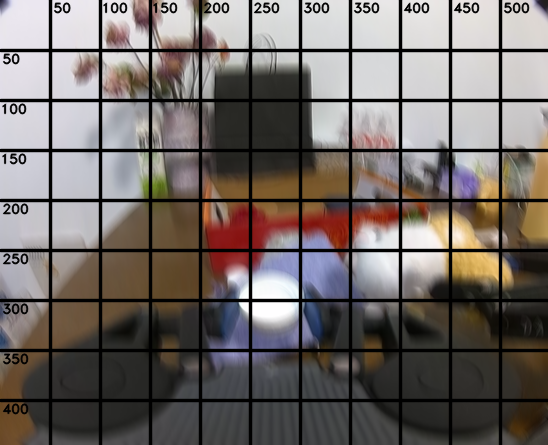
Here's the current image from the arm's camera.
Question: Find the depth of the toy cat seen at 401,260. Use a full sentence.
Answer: Seen from the camera, the toy cat seen at 401,260 lies at a depth of 139 mm.

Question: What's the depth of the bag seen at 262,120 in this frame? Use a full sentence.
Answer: Relative to the camera, the bag seen at 262,120 sits at a depth of 612 mm.

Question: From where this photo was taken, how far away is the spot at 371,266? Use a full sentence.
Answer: The camera sees the spot at 371,266 at a depth of 147 mm.

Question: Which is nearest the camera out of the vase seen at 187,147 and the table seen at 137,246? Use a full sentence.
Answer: Of the two, the vase seen at 187,147 and the table seen at 137,246, the one nearest the camera is the table.

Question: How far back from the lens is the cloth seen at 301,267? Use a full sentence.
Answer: The camera is separated from the cloth seen at 301,267 by 239 mm.

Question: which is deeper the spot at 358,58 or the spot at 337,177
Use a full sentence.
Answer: As for the spot at 358,58 and the spot at 337,177, the farther away is the spot at 358,58.

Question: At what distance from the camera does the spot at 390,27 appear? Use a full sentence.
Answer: The distance from the camera to the spot at 390,27 is 600 mm.

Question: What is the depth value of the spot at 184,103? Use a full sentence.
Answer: The estimated depth of the spot at 184,103 from the camera is 561 mm.

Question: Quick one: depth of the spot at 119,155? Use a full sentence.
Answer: The spot at 119,155 has a depth from the camera of 696 mm.

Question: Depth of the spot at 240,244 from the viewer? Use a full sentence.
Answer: The spot at 240,244 is at a depth of 297 mm.

